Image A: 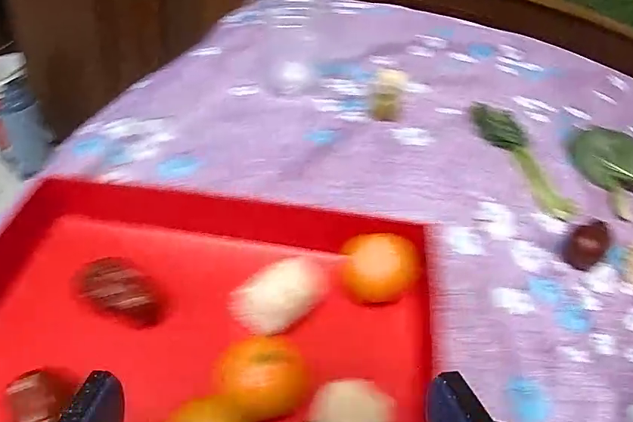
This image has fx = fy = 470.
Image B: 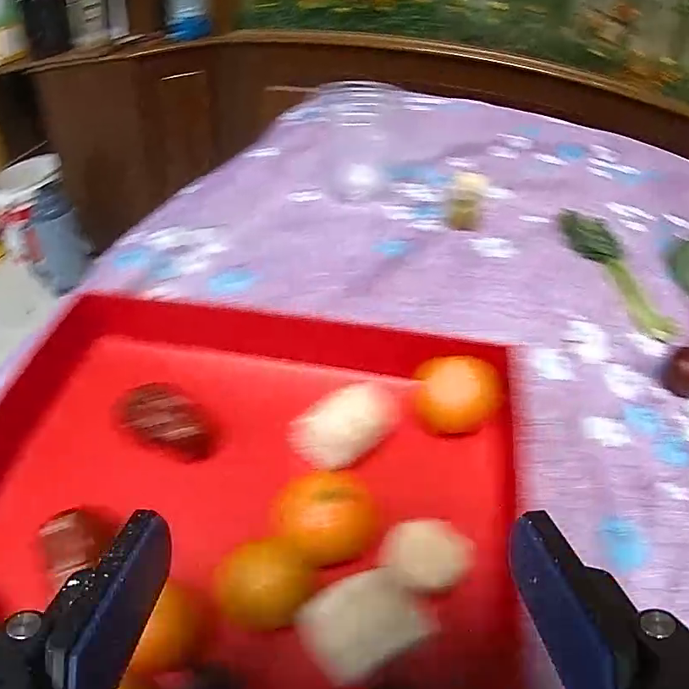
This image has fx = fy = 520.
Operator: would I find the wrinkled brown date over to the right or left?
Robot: Left
